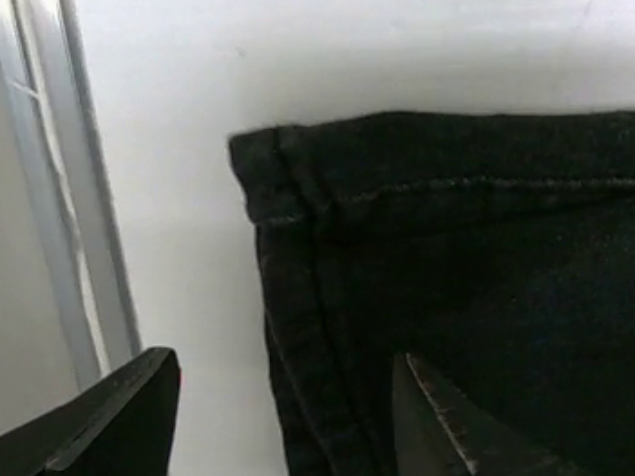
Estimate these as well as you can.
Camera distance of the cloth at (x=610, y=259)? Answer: Somewhere near 16.8 cm.
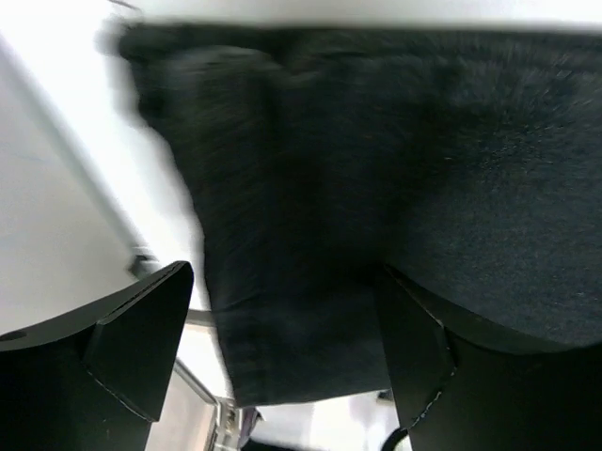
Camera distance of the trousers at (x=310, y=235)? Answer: Somewhere near 13.3 cm.
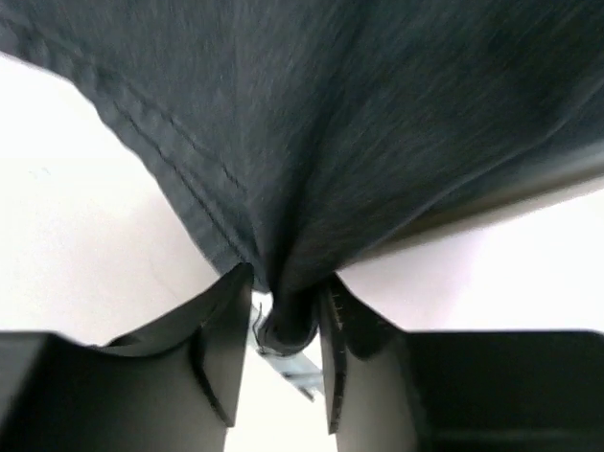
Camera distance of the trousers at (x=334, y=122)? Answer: Somewhere near 12.5 cm.
